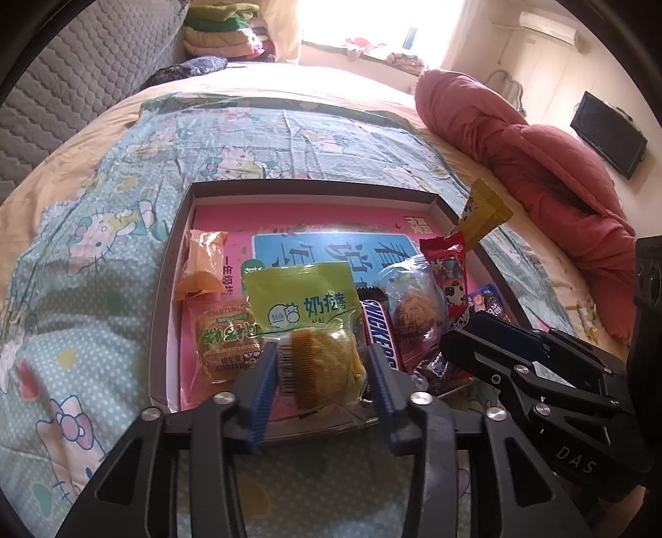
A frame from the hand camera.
point (263, 305) depth value:
14.4 cm
point (303, 392) distance from lens:
10.8 cm
proximity winner point (173, 372) vs point (410, 313):
point (173, 372)
